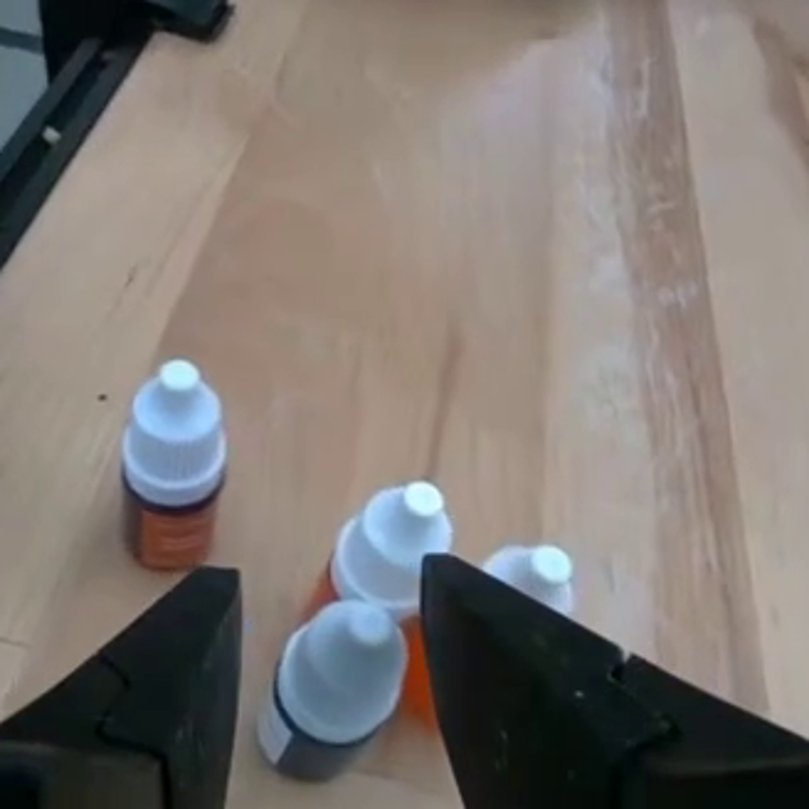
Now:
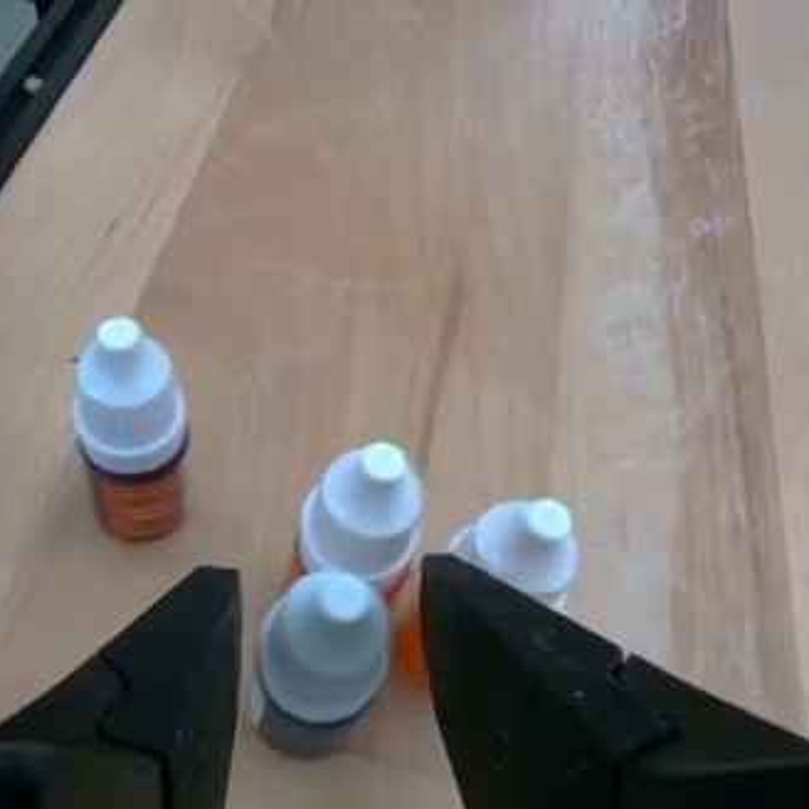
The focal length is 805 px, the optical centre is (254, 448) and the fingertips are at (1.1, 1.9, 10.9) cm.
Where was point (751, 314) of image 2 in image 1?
[713, 377]
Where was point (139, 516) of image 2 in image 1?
[173, 547]
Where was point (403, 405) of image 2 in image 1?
[407, 450]
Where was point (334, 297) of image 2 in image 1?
[340, 347]
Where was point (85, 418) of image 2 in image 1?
[135, 452]
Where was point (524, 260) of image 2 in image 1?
[511, 319]
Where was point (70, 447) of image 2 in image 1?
[101, 481]
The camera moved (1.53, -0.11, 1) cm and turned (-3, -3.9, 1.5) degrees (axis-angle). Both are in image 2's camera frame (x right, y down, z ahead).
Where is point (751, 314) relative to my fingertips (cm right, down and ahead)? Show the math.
Same point in image 1: (713, 377)
Lens distortion: small
Corrected for the turn = (713, 377) rotated by (3, 3.9, -1.5) degrees = (789, 317)
Parallax in x = 789 − 751 = 38 px
Pixels from centre = 789 − 254 = 535 px
Depth = (focal length × move right − pixels from centre × move ahead) / parallax = (805 × 1.53 − 535 × 1) / 38 = (1231.65 − 535) / 38 = 696.65 / 38 = 18.3 cm
Right of the camera = (x − centre x) × depth / focal length = (751 − 254) × 18.3 / 805 = 11.3 cm
Down from the camera = (y − centre y) × depth / focal length = (314 − 448) × 18.3 / 805 = -3.0 cm
From the fingertips = (right, down, depth) − fingertips = (11.3, -3.0, 18.3) − (1.1, 1.9, 10.9) = (10.2, -4.9, 7.4) cm
Is that point where the fingertips would close? no
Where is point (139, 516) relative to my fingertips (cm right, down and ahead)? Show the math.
Same point in image 1: (173, 547)
Lens distortion: small
Corrected for the turn = (173, 547) rotated by (3, 3.9, -1.5) degrees = (230, 505)
Parallax in x = 230 − 139 = 91 px
Pixels from centre = 230 − 254 = -24 px
Depth = (focal length × move right − pixels from centre × move ahead) / parallax = (805 × 1.53 − (-24) × 1) / 91 = (1231.65 − (-24)) / 91 = 1255.65 / 91 = 13.8 cm
Right of the camera = (x − centre x) × depth / focal length = (139 − 254) × 13.8 / 805 = -2.0 cm
Down from the camera = (y − centre y) × depth / focal length = (516 − 448) × 13.8 / 805 = 1.2 cm
From the fingertips = (right, down, depth) − fingertips = (-2.0, 1.2, 13.8) − (1.1, 1.9, 10.9) = (-3.1, -0.7, 2.9) cm
Is that point where the fingertips would close? no
